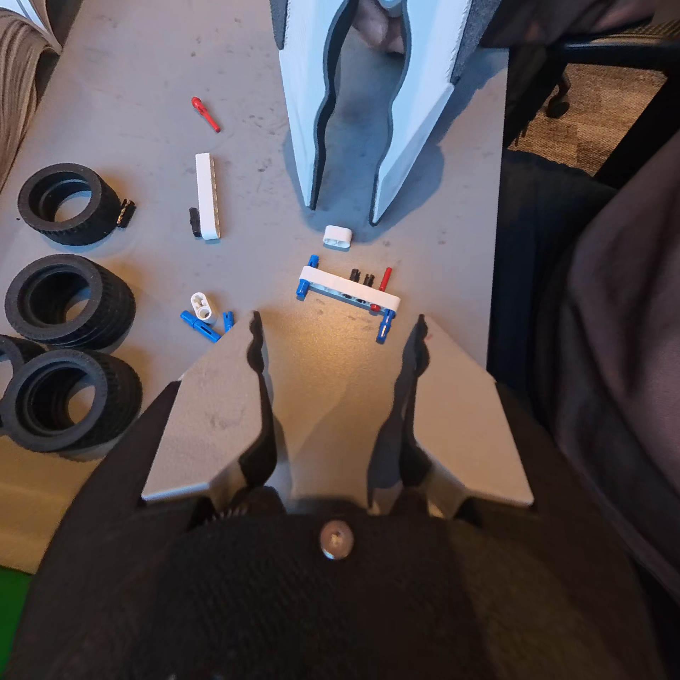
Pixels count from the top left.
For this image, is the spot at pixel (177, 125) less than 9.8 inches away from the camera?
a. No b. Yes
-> b
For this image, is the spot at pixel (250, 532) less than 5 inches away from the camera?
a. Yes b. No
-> a
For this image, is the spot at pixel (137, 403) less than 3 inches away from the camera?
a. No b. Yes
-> a
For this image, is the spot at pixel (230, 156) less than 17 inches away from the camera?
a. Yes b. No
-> a
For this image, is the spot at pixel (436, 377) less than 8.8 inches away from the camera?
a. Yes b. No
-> a
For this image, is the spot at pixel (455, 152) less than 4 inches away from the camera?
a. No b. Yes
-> a
